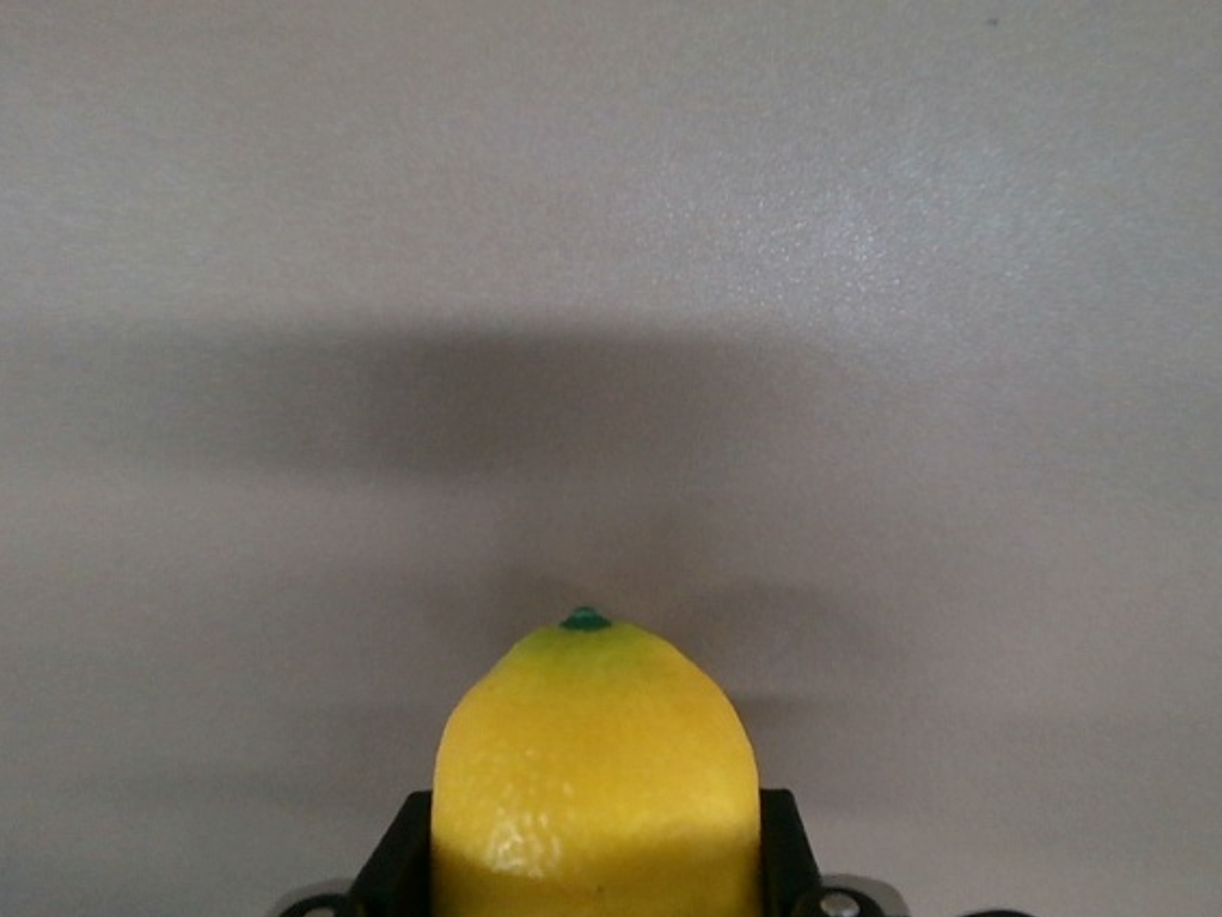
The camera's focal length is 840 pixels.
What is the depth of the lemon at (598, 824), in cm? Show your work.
Actual span ≈ 5.3 cm
Edge pixels: (432, 824), (757, 824)
Span in the image = 757 - 432 = 325 px
Depth = focal length × actual span / span in the image = 840 × 5.3 / 325 = 13.7 cm
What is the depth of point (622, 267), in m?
0.161
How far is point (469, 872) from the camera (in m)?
0.130
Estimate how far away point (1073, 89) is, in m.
0.150
